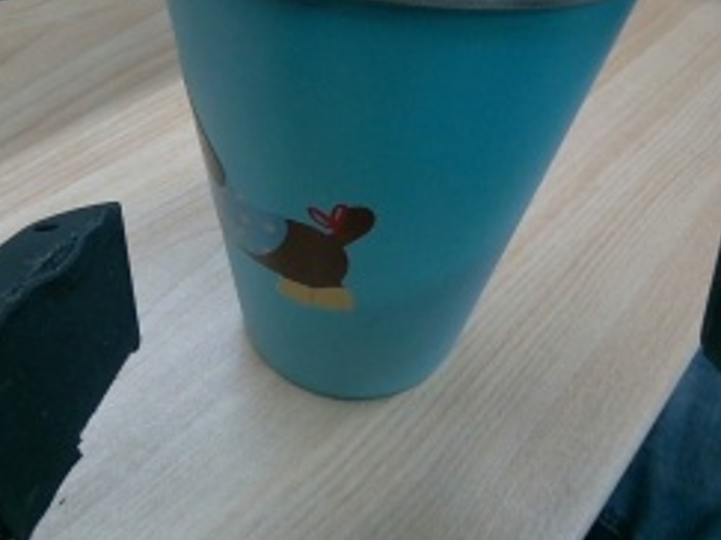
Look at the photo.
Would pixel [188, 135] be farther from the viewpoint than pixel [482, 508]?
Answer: Yes.
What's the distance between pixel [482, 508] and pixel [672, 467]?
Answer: The distance is about 7.7 inches.
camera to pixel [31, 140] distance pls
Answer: It's about 8.7 inches away.
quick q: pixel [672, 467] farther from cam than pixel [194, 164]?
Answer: Yes.
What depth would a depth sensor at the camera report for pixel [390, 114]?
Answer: Estimated at 3.6 inches.
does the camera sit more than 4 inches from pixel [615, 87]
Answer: Yes.
